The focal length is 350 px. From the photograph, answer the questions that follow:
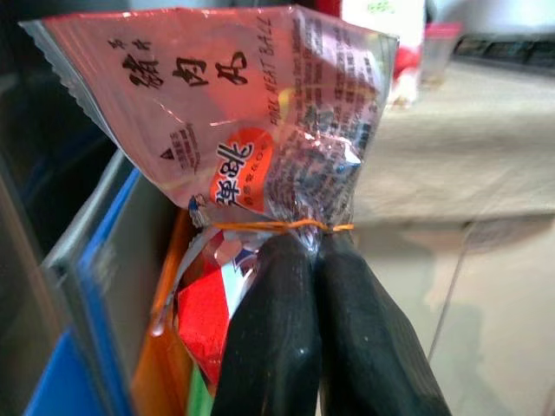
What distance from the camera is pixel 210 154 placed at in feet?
0.315

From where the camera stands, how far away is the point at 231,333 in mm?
62

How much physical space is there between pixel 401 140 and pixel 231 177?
10.06 inches

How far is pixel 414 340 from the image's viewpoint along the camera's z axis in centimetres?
6.2

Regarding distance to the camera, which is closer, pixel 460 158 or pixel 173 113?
pixel 173 113

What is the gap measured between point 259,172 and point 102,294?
0.743ft

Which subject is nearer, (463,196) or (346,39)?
(346,39)

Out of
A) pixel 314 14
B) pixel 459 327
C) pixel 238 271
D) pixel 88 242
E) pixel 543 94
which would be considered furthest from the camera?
pixel 459 327

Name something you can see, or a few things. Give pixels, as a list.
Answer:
- clear red-printed meatball bag [252, 130]

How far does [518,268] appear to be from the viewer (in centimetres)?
47.7

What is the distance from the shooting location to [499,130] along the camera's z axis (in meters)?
0.335

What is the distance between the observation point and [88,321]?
10.02 inches

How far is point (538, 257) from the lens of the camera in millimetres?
474

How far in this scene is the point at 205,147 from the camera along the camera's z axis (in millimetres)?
95

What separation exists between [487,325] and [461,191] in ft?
0.952

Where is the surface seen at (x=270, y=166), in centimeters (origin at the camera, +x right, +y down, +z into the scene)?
(-0.2, -1.1, 9.2)

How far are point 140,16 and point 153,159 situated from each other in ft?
0.121

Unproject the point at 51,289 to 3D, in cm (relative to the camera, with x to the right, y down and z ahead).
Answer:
(-15.3, 5.3, 23.5)
